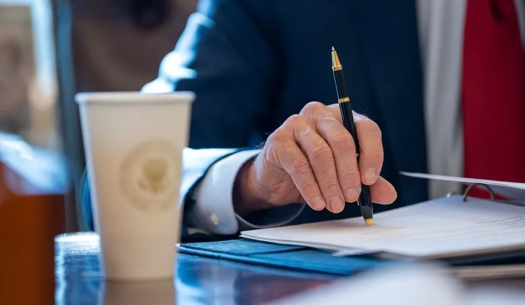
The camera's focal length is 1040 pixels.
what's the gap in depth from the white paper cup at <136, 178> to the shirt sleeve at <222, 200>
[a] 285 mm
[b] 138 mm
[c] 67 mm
[a] 285 mm
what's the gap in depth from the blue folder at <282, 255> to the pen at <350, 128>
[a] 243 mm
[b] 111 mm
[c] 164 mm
[b] 111 mm
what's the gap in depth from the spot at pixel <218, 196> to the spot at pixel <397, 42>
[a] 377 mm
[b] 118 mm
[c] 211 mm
[c] 211 mm
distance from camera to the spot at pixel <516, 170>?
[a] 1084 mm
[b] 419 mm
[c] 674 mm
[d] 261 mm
[a] 1084 mm
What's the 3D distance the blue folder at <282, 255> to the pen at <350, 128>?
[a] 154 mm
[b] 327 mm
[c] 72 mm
[a] 154 mm
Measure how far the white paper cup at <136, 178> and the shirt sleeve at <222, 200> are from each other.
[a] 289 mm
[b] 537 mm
[a] 289 mm
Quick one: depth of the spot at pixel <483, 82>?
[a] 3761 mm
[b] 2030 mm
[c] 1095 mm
[c] 1095 mm
